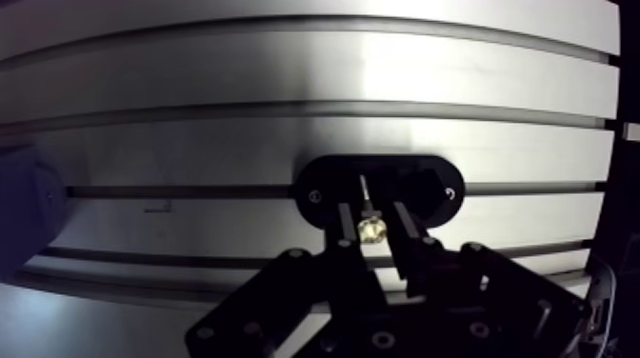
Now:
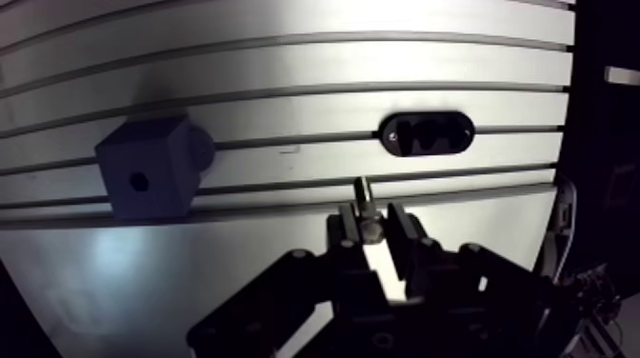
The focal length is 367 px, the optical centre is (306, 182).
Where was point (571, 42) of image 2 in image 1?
[613, 52]
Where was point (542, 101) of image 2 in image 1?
[572, 142]
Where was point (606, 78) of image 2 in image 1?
[625, 136]
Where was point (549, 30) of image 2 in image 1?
[581, 30]
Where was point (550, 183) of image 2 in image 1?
[581, 270]
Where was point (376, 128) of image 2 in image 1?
[291, 180]
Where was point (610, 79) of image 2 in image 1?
[629, 136]
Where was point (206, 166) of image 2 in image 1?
[54, 217]
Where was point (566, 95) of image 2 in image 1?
[610, 134]
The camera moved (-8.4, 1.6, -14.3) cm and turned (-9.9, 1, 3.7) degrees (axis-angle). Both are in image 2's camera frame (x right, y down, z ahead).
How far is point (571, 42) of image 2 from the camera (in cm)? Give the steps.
Same point in image 1: (613, 52)
Lens distortion: too large to triangulate
Estimated depth ≈ 31.7 cm
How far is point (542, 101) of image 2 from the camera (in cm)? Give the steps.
Same point in image 1: (572, 142)
Lens distortion: too large to triangulate
Estimated depth ≈ 35.1 cm
